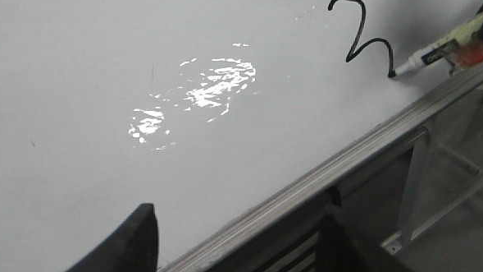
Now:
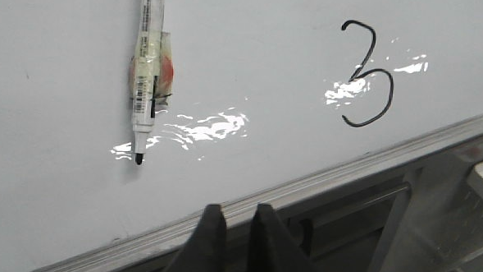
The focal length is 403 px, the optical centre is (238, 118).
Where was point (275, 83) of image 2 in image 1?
[273, 82]
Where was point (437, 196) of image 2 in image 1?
[456, 132]
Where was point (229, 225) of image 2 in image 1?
[261, 228]
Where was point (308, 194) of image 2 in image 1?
[328, 180]
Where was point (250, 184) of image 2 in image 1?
[270, 185]
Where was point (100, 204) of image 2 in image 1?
hidden
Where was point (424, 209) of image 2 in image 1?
[445, 146]
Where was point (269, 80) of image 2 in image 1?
[266, 81]
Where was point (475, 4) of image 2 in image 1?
out of view
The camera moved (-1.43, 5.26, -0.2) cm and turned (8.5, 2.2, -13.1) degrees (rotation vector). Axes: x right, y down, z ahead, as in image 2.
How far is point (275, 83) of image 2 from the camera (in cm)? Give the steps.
In image 1: (273, 82)
Lens distortion: small
Corrected for the turn = (273, 82) rotated by (-8.5, -2.2, 13.1) degrees = (258, 148)
Parallax in y = 148 - 83 = 65 px
Pixels from centre = 148 - 118 = 30 px
Depth = (focal length × move down - pixels from centre × move ahead) / parallax = (403 × 5.26 - 30 × (-0.2)) / 65 = (2119.78 - (-6)) / 65 = 2125.78 / 65 = 32.7 cm
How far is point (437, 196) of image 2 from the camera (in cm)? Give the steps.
In image 1: (456, 132)
Lens distortion: small
Corrected for the turn = (456, 132) rotated by (-8.5, -2.2, 13.1) degrees = (426, 239)
Parallax in y = 239 - 196 = 43 px
Pixels from centre = 239 - 118 = 121 px
Depth = (focal length × move down - pixels from centre × move ahead) / parallax = (403 × 5.26 - 121 × (-0.2)) / 43 = (2119.78 - (-24.2)) / 43 = 2143.98 / 43 = 49.9 cm
